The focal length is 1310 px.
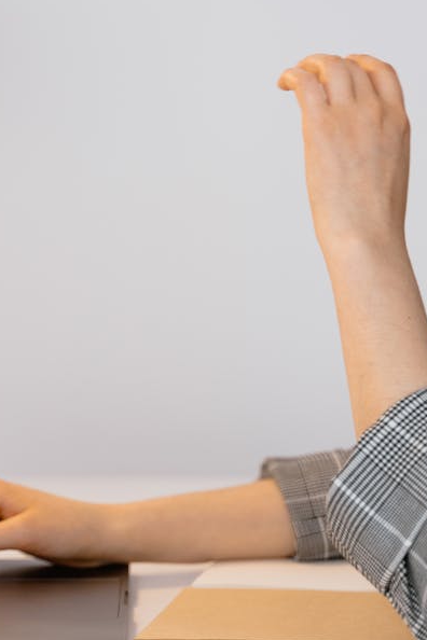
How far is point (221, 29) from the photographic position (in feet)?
5.79

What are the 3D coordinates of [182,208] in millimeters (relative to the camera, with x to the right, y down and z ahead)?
(-42, -153, 1797)

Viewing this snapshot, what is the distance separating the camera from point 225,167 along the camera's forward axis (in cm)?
179

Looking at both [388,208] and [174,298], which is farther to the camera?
[174,298]

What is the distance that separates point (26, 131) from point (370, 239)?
3.11 feet

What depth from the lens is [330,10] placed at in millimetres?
1756

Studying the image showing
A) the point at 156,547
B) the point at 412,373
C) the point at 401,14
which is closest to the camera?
the point at 412,373

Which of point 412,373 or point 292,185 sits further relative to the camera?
point 292,185

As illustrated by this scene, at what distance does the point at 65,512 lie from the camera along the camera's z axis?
43.8 inches

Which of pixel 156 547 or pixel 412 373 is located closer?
pixel 412 373

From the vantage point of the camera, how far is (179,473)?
185 cm

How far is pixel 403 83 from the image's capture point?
176cm

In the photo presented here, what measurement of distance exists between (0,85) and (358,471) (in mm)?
1083

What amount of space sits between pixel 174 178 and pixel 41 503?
0.77 m

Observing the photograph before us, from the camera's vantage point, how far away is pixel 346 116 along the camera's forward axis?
3.20 feet

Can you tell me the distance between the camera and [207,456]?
72.9 inches

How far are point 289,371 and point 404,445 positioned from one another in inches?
38.7

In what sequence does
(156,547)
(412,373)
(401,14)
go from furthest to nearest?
1. (401,14)
2. (156,547)
3. (412,373)

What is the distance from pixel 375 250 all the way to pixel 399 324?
6 cm

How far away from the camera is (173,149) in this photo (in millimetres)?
1785

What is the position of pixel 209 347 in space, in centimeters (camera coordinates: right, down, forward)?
(-1, 4, 183)

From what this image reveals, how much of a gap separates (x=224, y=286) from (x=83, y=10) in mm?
421

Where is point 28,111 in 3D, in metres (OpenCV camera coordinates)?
(-0.25, -0.28, 1.78)
